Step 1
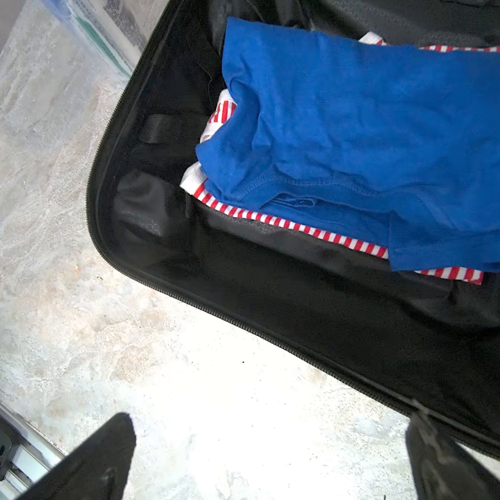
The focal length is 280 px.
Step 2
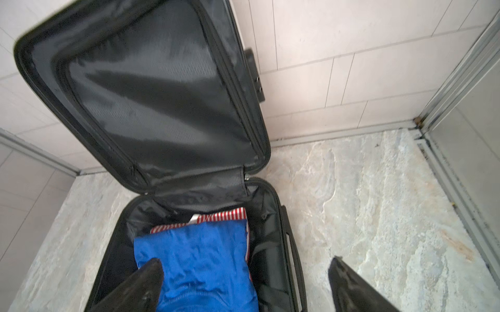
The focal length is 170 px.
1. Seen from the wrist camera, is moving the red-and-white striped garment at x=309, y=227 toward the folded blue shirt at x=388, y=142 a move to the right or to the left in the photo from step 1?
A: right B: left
A
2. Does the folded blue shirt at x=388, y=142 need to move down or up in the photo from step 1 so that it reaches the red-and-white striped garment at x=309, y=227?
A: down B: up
A
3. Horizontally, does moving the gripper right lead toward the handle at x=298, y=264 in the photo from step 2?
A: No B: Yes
B
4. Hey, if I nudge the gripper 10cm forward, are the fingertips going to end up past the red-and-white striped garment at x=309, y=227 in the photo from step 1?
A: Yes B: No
B
